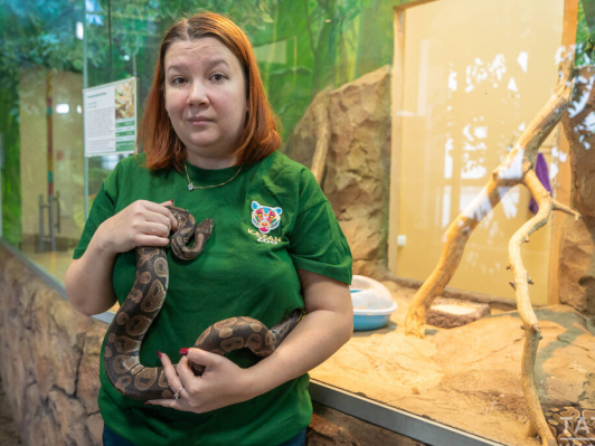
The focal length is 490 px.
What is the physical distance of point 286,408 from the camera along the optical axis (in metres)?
1.24

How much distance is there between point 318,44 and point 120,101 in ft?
4.42

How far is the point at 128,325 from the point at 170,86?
601mm

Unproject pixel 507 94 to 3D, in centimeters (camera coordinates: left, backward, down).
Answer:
(-79, -195, -49)

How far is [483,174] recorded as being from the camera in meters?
2.02

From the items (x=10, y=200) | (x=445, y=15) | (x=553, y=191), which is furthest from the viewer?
(x=10, y=200)

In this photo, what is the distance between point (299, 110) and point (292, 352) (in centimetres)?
252

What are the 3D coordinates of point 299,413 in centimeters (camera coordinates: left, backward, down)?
(0, -127, 49)

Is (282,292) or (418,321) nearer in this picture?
(282,292)

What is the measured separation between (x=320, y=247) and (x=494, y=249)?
3.47ft

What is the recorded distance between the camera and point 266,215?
1.20m

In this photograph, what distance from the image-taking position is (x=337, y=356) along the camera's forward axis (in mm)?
2047

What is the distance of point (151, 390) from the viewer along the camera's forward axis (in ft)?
3.65

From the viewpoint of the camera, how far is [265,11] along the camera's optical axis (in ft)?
10.2

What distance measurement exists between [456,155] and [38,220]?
386 centimetres

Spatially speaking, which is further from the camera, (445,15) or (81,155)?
(81,155)

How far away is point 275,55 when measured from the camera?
313 centimetres

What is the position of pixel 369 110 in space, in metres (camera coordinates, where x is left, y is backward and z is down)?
(-0.44, -3.07, -0.69)

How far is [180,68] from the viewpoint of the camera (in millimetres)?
1171

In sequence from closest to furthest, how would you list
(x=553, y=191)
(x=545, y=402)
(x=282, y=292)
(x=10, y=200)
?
(x=282, y=292), (x=545, y=402), (x=553, y=191), (x=10, y=200)

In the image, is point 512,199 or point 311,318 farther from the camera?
point 512,199

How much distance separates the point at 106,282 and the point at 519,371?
4.17ft

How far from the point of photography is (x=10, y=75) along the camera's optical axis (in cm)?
531
